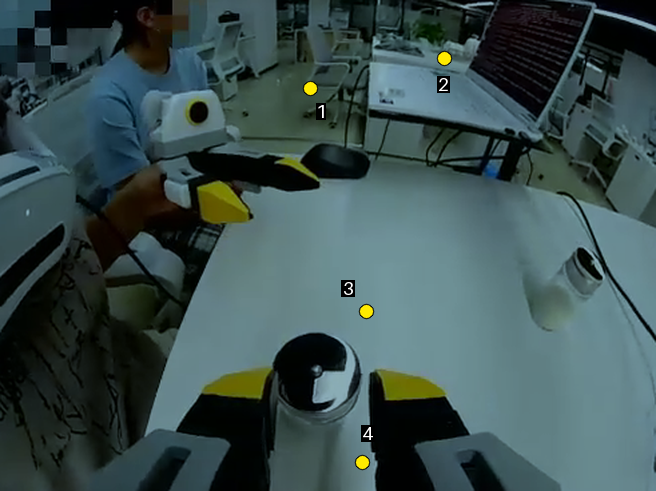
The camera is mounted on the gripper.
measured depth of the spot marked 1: 323 centimetres
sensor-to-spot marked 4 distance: 17 centimetres
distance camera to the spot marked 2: 175 centimetres
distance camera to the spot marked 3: 26 centimetres
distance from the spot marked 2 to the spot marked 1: 195 centimetres
